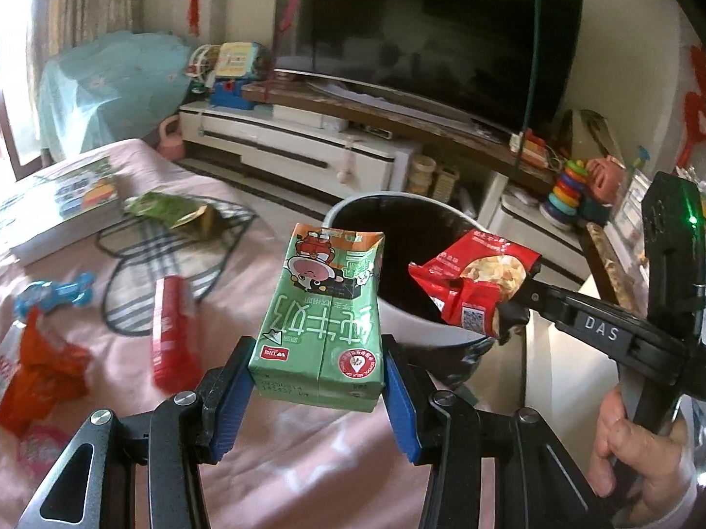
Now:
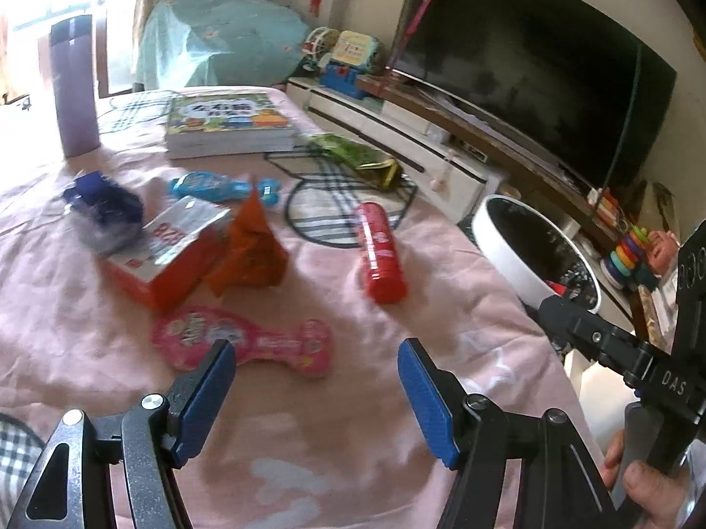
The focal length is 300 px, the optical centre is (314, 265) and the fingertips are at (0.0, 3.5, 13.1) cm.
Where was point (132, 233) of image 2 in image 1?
out of view
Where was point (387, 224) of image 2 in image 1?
[178, 301]
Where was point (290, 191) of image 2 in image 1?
[110, 276]
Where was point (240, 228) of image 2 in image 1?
[23, 367]
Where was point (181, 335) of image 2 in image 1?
[27, 455]
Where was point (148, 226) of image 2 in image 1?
out of view
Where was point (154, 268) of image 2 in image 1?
out of view
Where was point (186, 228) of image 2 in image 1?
[13, 359]
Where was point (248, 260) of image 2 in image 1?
[50, 384]
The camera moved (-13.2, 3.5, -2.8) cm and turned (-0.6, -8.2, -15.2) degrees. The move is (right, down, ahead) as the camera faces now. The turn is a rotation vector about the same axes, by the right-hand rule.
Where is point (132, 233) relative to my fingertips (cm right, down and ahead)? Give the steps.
Match in image 1: out of view, so can't triangulate
Depth ≈ 16.4 cm
Right of the camera ≈ -11.5 cm
Down from the camera ≈ -2.0 cm
Offset = (right, down, depth) - fingertips = (-11.5, -2.0, 16.4) - (0.0, 3.5, 13.1) = (-11.5, -5.5, 3.3) cm
Between the fingers? no
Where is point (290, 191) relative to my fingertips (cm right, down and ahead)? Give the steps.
Match in image 1: (110, 276)
Lens distortion: too large to triangulate
Depth ≈ 29.0 cm
Right of the camera ≈ -2.3 cm
Down from the camera ≈ -7.4 cm
Offset = (right, down, depth) - fingertips = (-2.3, -7.4, 29.0) - (0.0, 3.5, 13.1) = (-2.3, -10.9, 15.9) cm
Between the fingers? no
